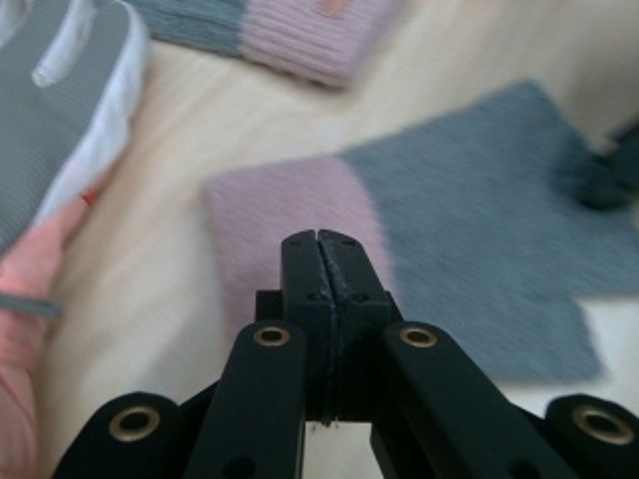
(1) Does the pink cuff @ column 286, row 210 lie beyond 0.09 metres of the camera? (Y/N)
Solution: Y
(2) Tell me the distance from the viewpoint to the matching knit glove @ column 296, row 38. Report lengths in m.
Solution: 0.181
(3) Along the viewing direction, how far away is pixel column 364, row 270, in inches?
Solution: 3.5
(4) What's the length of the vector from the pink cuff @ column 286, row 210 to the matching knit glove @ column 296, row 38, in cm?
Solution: 7.6
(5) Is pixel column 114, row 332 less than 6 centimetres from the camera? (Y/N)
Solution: N
